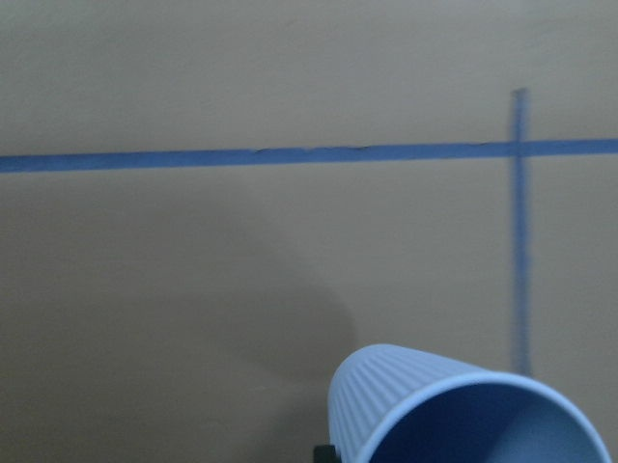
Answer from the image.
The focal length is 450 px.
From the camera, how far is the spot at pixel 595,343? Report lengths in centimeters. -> 29.0 cm
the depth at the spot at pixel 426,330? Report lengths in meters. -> 0.281 m
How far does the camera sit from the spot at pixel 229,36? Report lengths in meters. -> 0.273 m
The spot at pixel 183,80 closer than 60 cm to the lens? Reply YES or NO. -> YES
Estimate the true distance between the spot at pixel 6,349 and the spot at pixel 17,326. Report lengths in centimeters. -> 1.5 cm
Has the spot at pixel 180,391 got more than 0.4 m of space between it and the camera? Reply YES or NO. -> NO
